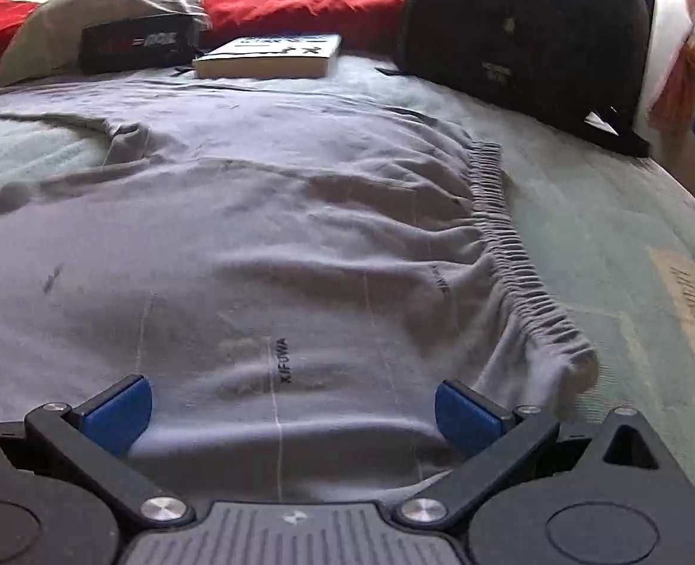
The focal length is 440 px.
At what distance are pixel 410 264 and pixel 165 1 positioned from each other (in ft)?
2.334

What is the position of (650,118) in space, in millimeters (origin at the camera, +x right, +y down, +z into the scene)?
(1375, -714, 1537)

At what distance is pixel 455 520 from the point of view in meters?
0.057

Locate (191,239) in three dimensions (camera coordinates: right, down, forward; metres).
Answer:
(-0.075, -0.021, 0.204)

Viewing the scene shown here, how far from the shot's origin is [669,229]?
31.7cm

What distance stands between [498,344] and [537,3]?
0.546 metres

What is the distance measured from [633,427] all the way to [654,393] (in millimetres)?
132

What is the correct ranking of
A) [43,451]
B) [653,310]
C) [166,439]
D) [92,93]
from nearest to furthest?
[43,451]
[166,439]
[653,310]
[92,93]

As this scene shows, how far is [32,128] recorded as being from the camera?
340 mm

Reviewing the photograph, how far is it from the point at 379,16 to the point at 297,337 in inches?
29.98

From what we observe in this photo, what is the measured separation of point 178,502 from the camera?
56mm

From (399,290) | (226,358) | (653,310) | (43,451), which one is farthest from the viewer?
(653,310)

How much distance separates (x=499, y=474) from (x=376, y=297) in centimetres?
12.7

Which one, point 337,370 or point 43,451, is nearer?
point 43,451

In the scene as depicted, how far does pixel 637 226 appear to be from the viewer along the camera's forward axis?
0.303m

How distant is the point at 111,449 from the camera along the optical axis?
93mm

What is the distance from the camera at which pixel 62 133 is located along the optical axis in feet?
1.059

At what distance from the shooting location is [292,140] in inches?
12.46

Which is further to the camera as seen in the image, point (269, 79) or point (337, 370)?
point (269, 79)

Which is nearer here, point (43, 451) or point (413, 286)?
point (43, 451)

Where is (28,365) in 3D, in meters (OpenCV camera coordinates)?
(-0.122, 0.033, 0.137)

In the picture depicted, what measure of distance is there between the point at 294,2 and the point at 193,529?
0.900 m

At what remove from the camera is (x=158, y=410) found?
13.7 centimetres
